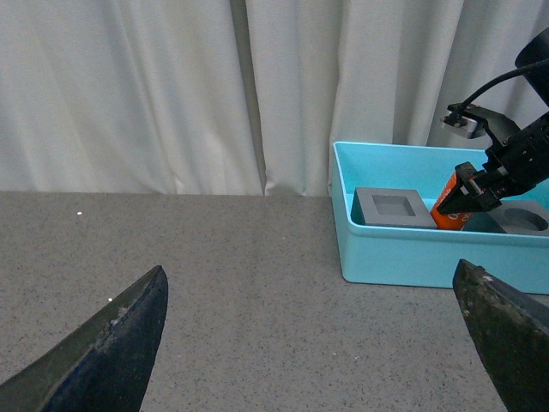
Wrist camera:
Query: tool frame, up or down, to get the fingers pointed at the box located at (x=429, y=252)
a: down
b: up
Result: a
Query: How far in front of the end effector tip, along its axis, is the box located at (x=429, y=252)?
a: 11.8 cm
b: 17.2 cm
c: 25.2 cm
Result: c
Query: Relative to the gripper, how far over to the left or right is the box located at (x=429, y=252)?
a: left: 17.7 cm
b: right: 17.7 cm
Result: b
